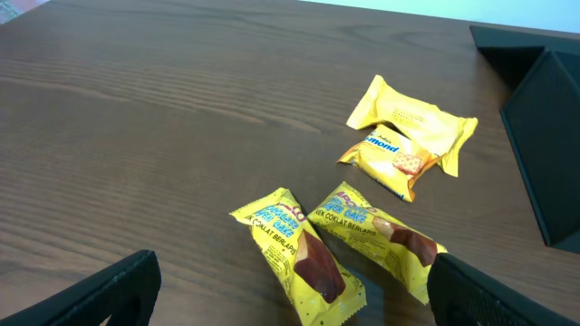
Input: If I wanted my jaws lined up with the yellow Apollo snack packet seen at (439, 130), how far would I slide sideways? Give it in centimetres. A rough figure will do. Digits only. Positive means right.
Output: +14
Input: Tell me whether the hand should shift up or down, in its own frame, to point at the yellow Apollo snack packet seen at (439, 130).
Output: down
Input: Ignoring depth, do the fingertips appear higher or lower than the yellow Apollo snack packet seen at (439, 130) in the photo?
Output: lower
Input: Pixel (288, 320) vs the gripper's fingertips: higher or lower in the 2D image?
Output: lower
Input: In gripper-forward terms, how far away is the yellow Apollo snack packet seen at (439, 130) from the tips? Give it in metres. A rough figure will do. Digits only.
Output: 0.19
